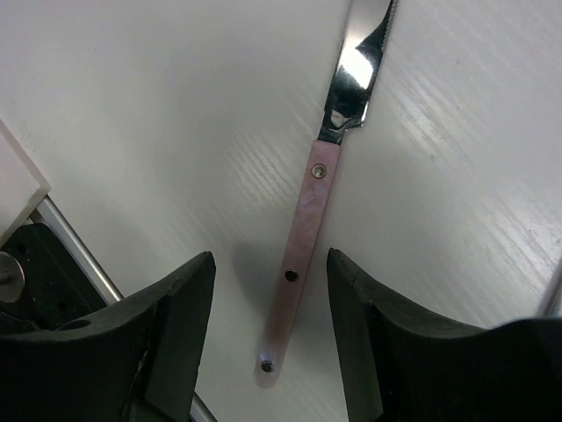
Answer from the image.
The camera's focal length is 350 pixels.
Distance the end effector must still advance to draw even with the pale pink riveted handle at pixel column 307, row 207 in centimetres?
1.5cm in the pointing direction.
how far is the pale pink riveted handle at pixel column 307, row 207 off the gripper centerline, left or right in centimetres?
1.6cm to the right, approximately.
